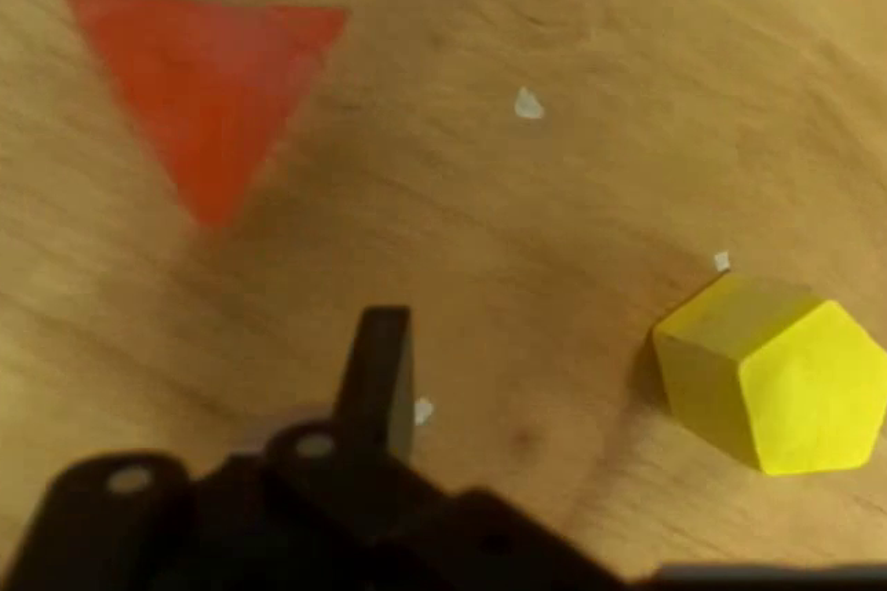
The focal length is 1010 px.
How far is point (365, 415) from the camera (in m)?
0.124
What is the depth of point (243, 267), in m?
0.216
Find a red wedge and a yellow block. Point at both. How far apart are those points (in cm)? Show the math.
Red wedge: at (214, 90), depth ≈ 20.9 cm
Yellow block: at (791, 383), depth ≈ 21.5 cm
Difference across the image ≈ 13.6 cm
Depth difference = 21.5 - 20.9 = 0.6 cm
Straight-line distance = √(difference across the image² + depth difference²) = √(13.6² + 0.6²) = 13.6 cm
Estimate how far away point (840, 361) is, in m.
0.218
